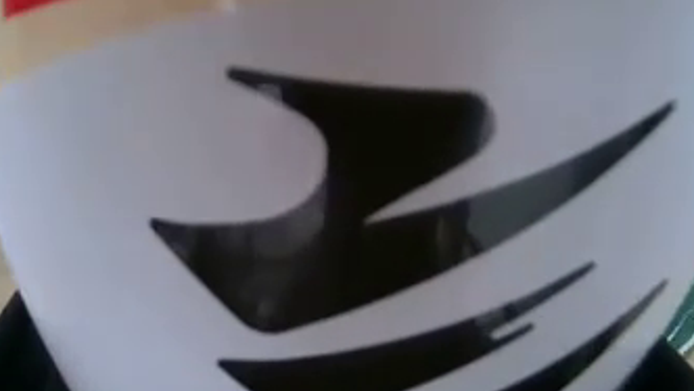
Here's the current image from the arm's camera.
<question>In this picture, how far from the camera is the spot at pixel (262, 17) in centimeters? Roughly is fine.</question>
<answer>~5 cm</answer>
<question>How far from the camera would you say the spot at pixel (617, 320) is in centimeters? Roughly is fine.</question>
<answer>~7 cm</answer>
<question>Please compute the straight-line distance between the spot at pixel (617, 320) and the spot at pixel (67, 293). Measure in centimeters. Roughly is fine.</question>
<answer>~5 cm</answer>
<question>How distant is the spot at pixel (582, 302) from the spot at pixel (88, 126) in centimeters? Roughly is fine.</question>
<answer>~5 cm</answer>
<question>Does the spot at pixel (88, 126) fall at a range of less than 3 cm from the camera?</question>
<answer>No</answer>
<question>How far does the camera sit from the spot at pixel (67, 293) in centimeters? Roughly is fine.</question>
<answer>~6 cm</answer>
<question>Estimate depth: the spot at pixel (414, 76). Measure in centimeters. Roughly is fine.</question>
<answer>~5 cm</answer>
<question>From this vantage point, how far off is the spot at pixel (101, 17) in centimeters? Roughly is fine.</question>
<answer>~5 cm</answer>
